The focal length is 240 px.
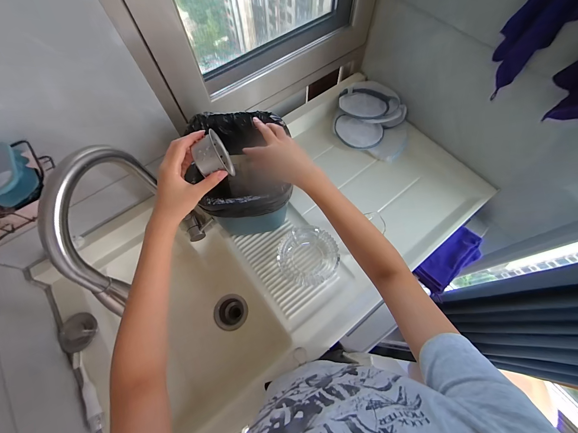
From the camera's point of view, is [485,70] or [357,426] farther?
[485,70]

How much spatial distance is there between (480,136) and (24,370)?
45.53 inches

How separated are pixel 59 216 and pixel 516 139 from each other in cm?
91.0

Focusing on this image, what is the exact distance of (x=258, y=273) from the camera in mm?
664

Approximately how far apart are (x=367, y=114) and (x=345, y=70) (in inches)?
8.44

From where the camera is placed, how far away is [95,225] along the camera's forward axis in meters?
0.655

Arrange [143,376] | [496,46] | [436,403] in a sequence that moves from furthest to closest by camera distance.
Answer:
[496,46] > [143,376] > [436,403]

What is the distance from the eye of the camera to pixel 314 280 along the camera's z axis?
0.613 metres

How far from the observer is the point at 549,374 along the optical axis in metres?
0.671

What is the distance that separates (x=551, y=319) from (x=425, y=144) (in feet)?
1.813

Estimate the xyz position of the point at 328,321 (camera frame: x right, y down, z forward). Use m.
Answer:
(0.096, 0.254, 0.593)

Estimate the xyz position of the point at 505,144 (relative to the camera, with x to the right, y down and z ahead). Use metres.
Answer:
(0.554, -0.184, 0.625)

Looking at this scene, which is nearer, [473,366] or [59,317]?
[473,366]

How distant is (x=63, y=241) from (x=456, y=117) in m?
0.902

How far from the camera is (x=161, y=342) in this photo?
0.349 m

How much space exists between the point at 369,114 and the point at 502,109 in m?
0.335

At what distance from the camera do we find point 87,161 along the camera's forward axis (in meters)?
0.341

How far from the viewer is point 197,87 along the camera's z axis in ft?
1.793

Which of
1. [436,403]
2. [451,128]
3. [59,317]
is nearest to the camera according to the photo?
[436,403]

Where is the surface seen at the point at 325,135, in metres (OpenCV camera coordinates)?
(0.123, -0.277, 0.831)

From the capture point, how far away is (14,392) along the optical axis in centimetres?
42.9

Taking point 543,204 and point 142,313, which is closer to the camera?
point 142,313

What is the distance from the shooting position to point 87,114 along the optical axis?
0.479 m
